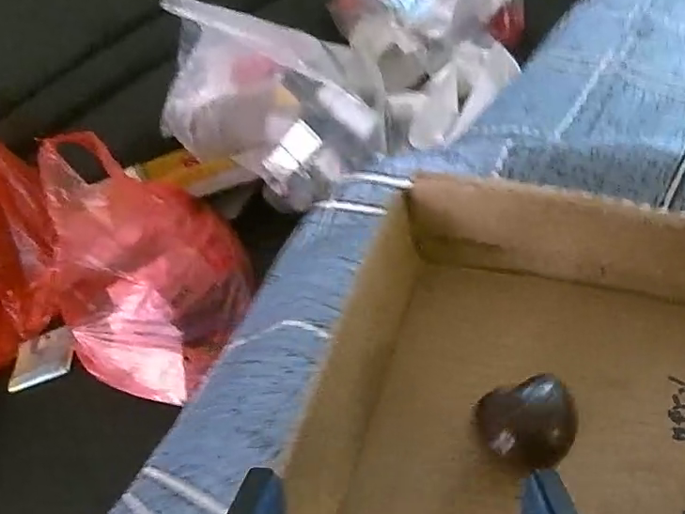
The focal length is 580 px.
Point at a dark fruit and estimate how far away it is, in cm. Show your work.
Location: (527, 424)
Edge pixels: (483, 442), (575, 410)
Size in the image = √((575 - 483)² + (442 - 410)²) = 97 px
Physical size ≈ 2.7 cm
Distance = focal length · physical size / size in the image = 580 · 2.7 / 97 = 16.1 cm
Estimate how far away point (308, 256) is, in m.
0.239
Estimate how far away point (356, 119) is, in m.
0.622
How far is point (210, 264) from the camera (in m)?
0.575
